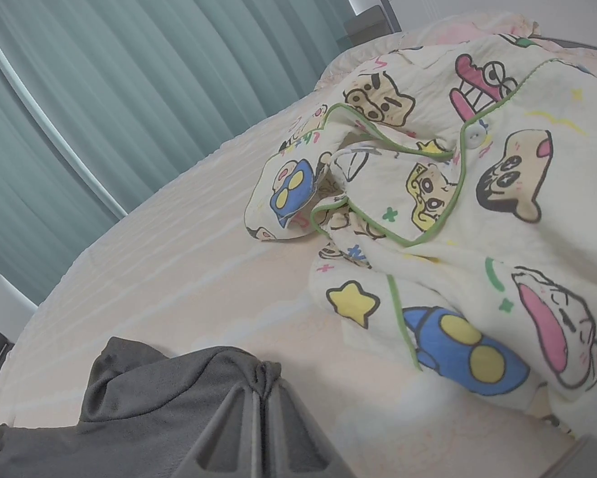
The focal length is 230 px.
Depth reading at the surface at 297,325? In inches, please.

It's 5.1 inches away.

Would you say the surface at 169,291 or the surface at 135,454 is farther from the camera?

Looks like the surface at 169,291.

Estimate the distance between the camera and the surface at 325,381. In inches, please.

The camera is 3.9 inches from the surface at 325,381.

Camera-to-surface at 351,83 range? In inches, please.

Around 6.0 inches.

